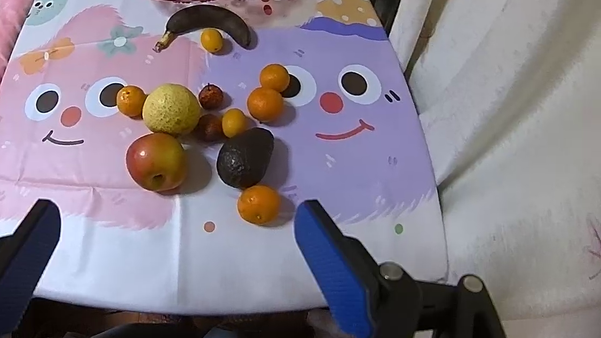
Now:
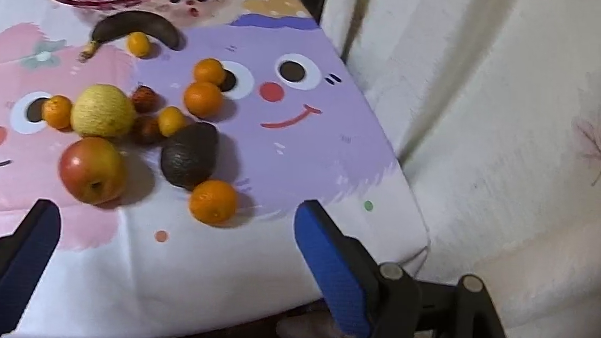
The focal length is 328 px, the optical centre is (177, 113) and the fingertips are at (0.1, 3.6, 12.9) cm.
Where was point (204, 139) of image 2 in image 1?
[259, 147]
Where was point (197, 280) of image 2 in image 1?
[235, 269]
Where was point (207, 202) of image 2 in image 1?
[252, 205]
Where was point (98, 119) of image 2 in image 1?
[166, 118]
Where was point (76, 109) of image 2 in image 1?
[147, 105]
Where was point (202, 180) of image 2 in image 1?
[251, 184]
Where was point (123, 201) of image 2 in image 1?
[181, 190]
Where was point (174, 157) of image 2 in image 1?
[229, 161]
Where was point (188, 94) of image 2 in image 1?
[251, 99]
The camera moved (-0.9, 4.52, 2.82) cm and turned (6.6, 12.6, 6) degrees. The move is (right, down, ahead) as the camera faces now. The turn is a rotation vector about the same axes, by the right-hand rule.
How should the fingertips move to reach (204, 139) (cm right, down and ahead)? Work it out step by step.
Match in image 1: (259, 147)
Lens distortion: small
Without the rotation = (259, 147) rotated by (-6.6, -12.6, -6) degrees = (191, 179)
Disparity in y = 179 − 139 = 40 px
Pixels from centre = 179 − 113 = 66 px
Depth = (focal length × move down − pixels from centre × move ahead) / disparity = (328 × 4.52 − 66 × 2.82) / 40 = (1482.56 − 186.12) / 40 = 1296.44 / 40 = 32.4 cm
Right of the camera = (x − centre x) × depth / focal length = (204 − 177) × 32.4 / 328 = 2.7 cm
Down from the camera = (y − centre y) × depth / focal length = (139 − 113) × 32.4 / 328 = 2.6 cm
From the fingertips = (right, down, depth) − fingertips = (2.7, 2.6, 32.4) − (0.1, 3.6, 12.9) = (2.6, -1.0, 19.5) cm
Would closing now pinch that exact spot? no
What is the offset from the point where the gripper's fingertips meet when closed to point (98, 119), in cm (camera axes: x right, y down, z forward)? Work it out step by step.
Match in image 1: (166, 118)
Lens distortion: small
Without the rotation = (166, 118) rotated by (-6.6, -12.6, -6) degrees = (94, 162)
Disparity in y = 162 − 119 = 43 px
Pixels from centre = 162 − 113 = 49 px
Depth = (focal length × move down − pixels from centre × move ahead) / disparity = (328 × 4.52 − 49 × 2.82) / 43 = (1482.56 − 138.18) / 43 = 1344.38 / 43 = 31.3 cm
Right of the camera ≈ -7.7 cm
Down from the camera ≈ 0.6 cm
From the fingertips = (right, down, depth) − fingertips = (-7.7, 0.6, 31.3) − (0.1, 3.6, 12.9) = (-7.8, -3.0, 18.4) cm
Would closing now pinch that exact spot? no
